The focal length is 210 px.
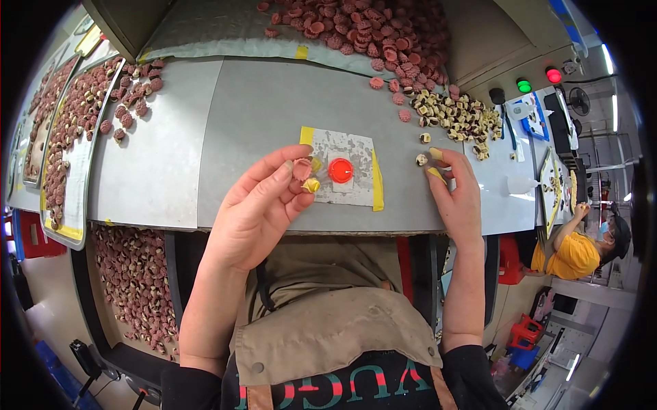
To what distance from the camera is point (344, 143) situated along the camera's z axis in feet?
0.827

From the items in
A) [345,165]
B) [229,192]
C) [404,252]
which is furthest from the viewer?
[404,252]

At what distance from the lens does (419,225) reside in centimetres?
28.7

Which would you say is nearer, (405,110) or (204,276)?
(204,276)

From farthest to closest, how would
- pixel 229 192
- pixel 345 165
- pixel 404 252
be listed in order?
pixel 404 252
pixel 345 165
pixel 229 192

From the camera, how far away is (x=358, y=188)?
0.257 m

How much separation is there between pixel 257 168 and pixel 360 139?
13.9 centimetres

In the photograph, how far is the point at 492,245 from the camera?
63.7 centimetres

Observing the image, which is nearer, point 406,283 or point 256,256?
point 256,256

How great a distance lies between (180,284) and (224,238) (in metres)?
0.216

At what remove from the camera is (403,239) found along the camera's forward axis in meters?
0.637

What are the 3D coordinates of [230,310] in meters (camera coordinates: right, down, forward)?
(-0.116, 0.122, 0.219)

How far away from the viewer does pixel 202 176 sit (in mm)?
216

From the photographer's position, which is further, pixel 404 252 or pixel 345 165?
pixel 404 252

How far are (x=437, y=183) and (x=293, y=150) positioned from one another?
0.647ft

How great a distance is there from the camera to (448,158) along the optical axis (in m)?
0.243

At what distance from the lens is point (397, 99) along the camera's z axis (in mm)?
264

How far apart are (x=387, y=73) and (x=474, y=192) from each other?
0.688ft

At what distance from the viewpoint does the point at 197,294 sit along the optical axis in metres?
0.196

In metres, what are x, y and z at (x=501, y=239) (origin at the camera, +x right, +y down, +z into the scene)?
(0.678, 0.111, 0.597)

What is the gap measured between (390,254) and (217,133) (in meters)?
0.385

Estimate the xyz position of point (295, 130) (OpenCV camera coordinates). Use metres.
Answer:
(-0.037, -0.098, 0.239)

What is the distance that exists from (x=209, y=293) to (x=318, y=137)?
221 millimetres
